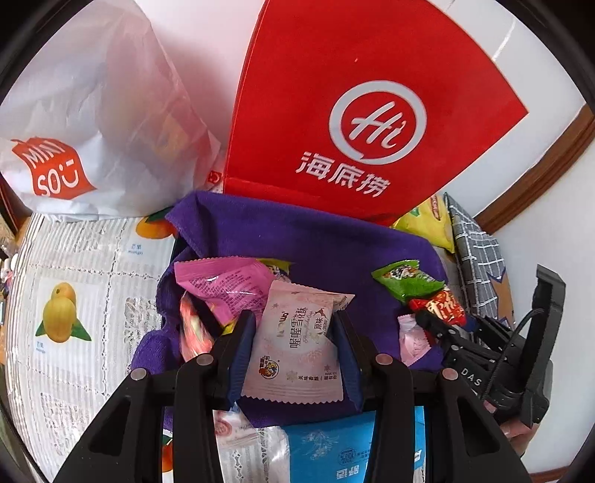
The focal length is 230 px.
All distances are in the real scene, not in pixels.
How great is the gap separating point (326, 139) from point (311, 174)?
0.139ft

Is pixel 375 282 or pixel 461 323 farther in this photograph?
pixel 375 282

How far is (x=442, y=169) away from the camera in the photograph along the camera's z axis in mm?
184

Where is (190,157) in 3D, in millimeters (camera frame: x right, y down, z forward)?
(-101, -99, 194)

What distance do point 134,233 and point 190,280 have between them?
11.4 centimetres

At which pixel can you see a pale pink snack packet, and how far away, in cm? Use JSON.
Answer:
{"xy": [298, 346], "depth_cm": 10.6}

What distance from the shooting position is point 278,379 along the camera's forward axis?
0.099 metres

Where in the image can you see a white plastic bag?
(93, 111)

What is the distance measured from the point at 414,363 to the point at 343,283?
0.467ft

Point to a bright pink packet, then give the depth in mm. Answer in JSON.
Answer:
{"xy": [223, 282], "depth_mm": 154}

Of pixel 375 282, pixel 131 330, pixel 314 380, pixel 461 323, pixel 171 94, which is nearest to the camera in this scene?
pixel 314 380

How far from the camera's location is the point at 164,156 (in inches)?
6.25

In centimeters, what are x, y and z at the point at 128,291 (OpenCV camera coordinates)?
(-15.7, 3.2, 17.6)

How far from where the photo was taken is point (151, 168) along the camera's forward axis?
0.504 ft

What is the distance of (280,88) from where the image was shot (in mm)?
126

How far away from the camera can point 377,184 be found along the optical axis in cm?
21.3

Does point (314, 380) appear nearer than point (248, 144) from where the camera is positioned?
Yes

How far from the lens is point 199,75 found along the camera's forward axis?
7.28 inches

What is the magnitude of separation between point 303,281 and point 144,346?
0.167 metres

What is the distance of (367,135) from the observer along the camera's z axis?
162 mm
